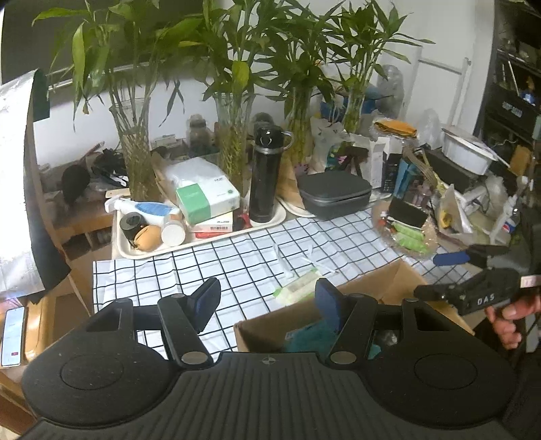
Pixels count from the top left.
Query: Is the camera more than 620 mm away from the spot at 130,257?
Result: no
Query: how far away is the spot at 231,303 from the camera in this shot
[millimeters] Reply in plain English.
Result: It's roughly 452 mm from the lens.
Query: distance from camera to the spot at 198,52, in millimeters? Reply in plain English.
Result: Roughly 477 mm.
